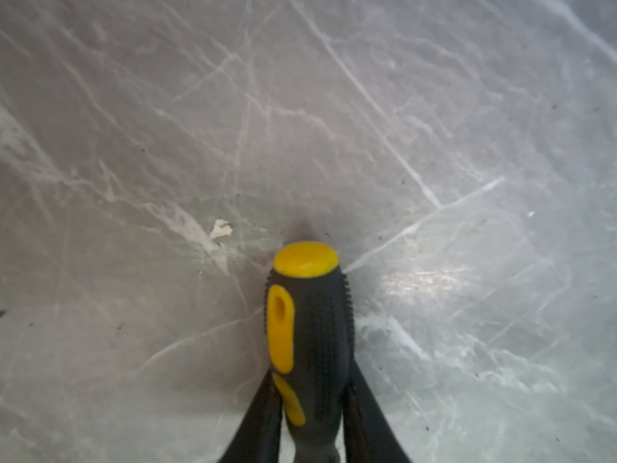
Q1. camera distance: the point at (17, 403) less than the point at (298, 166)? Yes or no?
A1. No

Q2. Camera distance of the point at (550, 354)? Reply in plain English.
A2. About 94 millimetres from the camera.

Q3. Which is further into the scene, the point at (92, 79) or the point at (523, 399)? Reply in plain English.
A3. The point at (523, 399) is further away.

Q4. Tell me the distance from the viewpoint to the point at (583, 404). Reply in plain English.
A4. 99 millimetres from the camera.

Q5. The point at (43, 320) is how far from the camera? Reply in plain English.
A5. About 97 millimetres.

